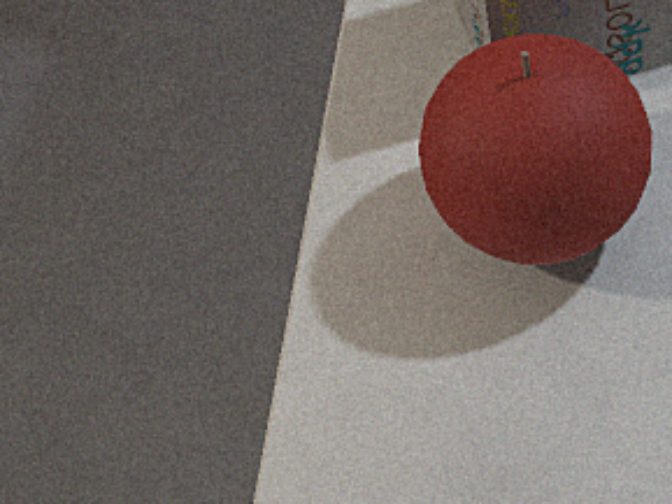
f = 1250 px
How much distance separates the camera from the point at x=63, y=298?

135.3 centimeters

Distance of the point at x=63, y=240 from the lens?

139.9 centimeters

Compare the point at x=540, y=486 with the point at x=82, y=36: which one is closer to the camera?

the point at x=540, y=486

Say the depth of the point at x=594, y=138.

39.3 centimeters

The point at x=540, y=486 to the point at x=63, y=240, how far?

106.2 centimeters

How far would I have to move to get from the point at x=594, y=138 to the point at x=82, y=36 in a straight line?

126.7 centimeters

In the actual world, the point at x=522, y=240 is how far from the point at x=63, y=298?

100.2 centimeters

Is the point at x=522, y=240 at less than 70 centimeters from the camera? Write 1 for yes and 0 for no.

1

